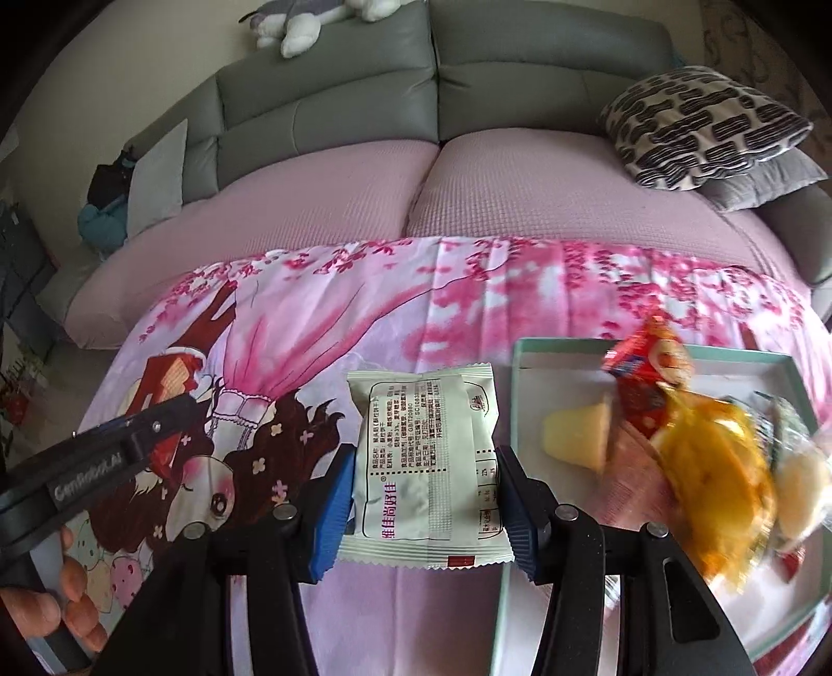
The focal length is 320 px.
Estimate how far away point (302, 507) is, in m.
0.079
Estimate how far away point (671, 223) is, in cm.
30.0
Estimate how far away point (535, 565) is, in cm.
6.2
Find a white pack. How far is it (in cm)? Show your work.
Position in the image: (425, 465)
Endpoints: (355, 473), (497, 464)
Span in pixels = sqrt((497 - 355)^2 + (473 - 464)^2) = 142 px
Real span: about 4.9 cm
Depth = focal length * real span / span in pixels = 320 * 4.9 / 142 = 11.0 cm
